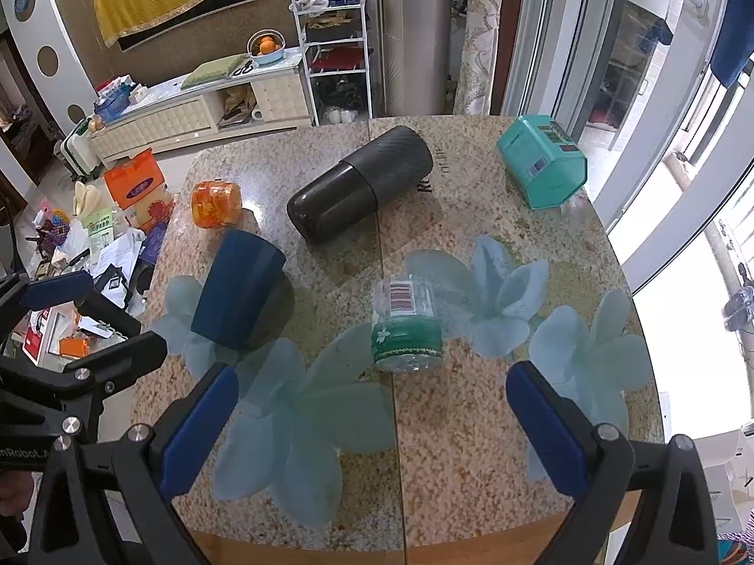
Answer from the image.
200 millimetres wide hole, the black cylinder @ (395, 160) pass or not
Yes.

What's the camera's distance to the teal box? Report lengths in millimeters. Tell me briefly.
I'd say 321 millimetres.

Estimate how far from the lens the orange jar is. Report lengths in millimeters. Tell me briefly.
The orange jar sits about 365 millimetres away.

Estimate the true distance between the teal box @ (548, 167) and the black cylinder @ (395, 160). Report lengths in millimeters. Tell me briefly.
183 millimetres

